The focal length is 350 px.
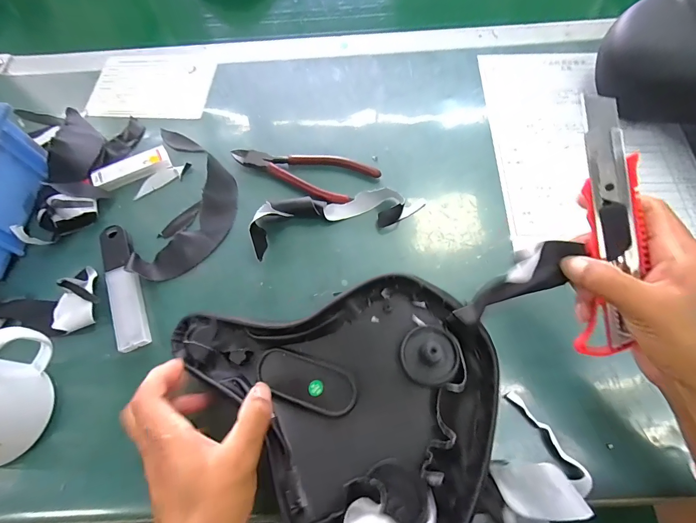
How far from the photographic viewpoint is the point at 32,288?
0.34 metres

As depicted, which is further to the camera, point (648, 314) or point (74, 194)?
point (74, 194)

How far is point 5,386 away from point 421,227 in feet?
1.19

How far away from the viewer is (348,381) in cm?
24.6

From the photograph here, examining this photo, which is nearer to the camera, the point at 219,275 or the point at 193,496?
the point at 193,496

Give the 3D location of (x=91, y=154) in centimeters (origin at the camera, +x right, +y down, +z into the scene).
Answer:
(-28.8, -12.1, 39.1)

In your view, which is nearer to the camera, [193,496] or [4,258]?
[193,496]

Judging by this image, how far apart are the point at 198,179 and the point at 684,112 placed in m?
0.52

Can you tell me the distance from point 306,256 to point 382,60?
29.2 cm

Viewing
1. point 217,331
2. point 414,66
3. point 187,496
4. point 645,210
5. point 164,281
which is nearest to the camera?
point 187,496

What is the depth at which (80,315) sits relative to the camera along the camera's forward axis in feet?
1.02

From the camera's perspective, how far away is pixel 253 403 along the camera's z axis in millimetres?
223

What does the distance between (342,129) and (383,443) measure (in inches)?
12.94

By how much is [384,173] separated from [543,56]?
282mm

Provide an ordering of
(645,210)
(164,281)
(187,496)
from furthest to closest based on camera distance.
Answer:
1. (164,281)
2. (645,210)
3. (187,496)

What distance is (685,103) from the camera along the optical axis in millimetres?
352

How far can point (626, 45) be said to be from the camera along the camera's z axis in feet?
1.24

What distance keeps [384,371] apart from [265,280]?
0.15 meters

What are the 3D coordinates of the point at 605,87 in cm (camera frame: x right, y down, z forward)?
(29.6, -20.0, 40.0)

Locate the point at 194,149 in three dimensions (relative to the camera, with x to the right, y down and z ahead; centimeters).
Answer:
(-17.8, -13.0, 40.3)

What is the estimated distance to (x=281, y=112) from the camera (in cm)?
41.5

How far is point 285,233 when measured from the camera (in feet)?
1.15

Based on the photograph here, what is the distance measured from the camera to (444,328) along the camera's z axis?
0.815 ft
